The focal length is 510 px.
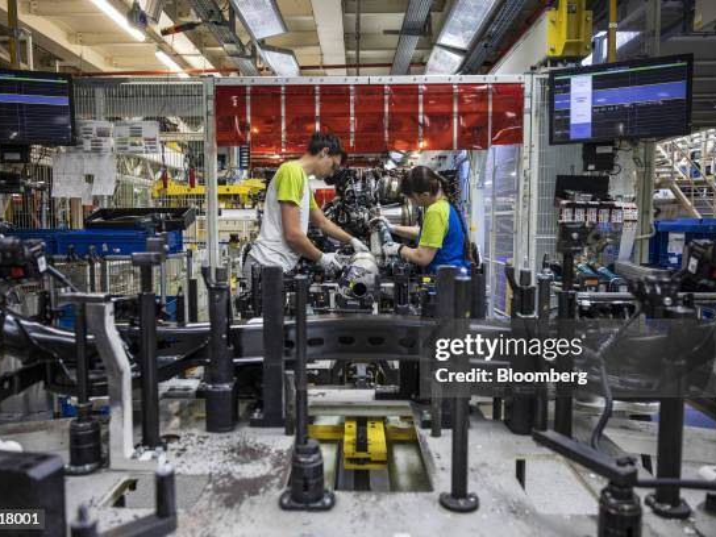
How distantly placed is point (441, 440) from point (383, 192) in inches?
158

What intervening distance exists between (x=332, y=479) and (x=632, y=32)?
16.6 ft

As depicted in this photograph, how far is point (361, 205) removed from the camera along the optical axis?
5252 millimetres

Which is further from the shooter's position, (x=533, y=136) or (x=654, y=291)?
(x=533, y=136)

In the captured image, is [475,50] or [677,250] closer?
[677,250]

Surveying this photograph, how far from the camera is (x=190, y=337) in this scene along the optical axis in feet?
5.41

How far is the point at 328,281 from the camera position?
3740 mm

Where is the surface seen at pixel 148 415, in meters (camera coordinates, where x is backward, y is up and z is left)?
(-1.28, -0.37, 0.53)

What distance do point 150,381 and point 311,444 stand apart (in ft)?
1.47

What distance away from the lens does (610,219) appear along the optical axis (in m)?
3.29

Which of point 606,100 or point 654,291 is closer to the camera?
point 654,291

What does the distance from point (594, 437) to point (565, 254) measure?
52 centimetres

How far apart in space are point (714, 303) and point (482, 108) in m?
2.00

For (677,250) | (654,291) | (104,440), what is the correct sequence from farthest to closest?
(677,250) > (104,440) > (654,291)

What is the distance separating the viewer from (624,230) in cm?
341

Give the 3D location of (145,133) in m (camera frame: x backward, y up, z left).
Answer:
(-3.77, 1.00, 1.58)

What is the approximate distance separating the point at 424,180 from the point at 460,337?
7.75ft

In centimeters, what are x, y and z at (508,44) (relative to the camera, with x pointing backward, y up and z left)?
(-654, 285, -191)

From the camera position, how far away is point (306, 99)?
384 cm

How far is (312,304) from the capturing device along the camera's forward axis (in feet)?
10.5

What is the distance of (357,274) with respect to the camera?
271 cm

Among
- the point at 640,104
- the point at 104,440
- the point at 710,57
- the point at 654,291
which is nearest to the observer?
the point at 654,291

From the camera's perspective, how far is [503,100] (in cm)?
384
